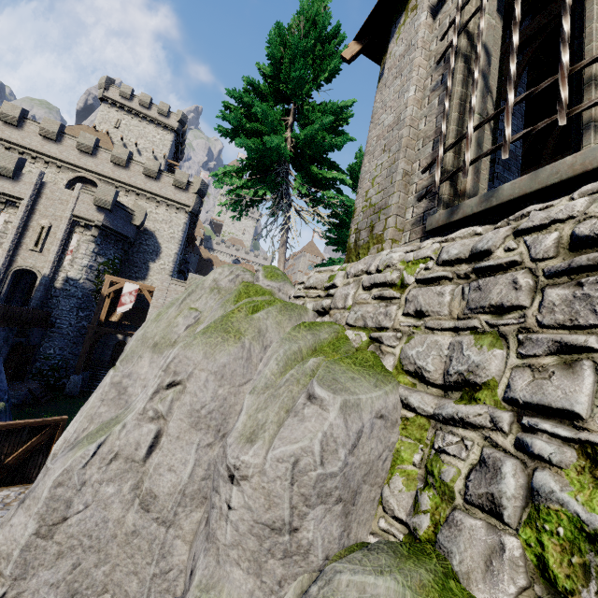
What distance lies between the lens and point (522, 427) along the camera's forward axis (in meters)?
1.77

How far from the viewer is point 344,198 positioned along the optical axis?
32.4 ft

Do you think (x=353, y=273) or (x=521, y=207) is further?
(x=353, y=273)

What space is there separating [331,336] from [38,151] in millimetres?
37962

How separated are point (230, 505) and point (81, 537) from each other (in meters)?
1.38

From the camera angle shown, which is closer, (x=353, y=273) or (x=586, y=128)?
(x=586, y=128)

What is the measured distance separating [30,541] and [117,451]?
2.50 ft

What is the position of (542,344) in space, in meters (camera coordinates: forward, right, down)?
(1.82, 1.48, 0.28)

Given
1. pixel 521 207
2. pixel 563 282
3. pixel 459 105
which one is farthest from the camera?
pixel 459 105

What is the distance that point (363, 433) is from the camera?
2193 millimetres

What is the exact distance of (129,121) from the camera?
43250mm

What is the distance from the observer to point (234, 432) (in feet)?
7.64

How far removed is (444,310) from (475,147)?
7.81 ft

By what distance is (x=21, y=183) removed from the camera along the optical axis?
2419 cm

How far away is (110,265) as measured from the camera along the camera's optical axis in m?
28.0

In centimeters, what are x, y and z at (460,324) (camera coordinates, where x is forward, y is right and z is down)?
(247, 133, 21)

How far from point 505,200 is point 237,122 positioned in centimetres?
912

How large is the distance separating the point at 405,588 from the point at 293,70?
40.9 feet

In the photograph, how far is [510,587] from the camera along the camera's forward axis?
147 centimetres

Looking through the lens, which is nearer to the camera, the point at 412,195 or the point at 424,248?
the point at 424,248

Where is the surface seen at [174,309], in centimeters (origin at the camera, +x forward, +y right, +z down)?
(746, -311, 27)

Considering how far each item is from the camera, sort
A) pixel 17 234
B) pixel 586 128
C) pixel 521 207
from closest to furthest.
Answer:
1. pixel 586 128
2. pixel 521 207
3. pixel 17 234

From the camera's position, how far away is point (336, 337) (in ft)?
11.6
